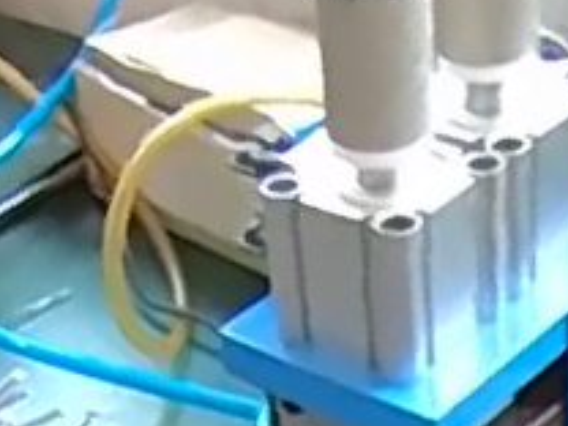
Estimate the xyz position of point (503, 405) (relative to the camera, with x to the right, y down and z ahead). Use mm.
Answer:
(63, 55, 461)

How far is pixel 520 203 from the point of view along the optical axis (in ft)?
1.551

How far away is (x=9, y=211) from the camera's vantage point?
0.824 metres

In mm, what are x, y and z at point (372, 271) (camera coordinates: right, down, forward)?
(24, 16, 441)

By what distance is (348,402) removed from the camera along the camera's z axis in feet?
1.593

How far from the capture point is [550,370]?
0.482 m

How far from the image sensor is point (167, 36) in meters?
0.842

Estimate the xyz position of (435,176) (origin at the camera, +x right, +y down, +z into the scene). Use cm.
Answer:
(4.3, -1.0, 45.6)

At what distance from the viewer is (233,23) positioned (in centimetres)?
88.0

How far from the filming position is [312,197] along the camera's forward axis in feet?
1.469

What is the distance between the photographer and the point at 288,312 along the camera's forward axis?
466 mm

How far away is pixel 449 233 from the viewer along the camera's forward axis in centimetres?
44.4
